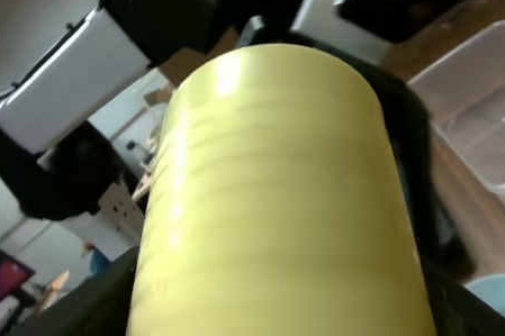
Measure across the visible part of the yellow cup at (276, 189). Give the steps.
Real size ≈ 6.2 cm
Endpoints: (151, 189), (402, 189)
Size in the image = 402 - 151 = 251 px
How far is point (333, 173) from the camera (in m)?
0.076
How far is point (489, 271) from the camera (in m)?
0.408
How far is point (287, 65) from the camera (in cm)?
9.0
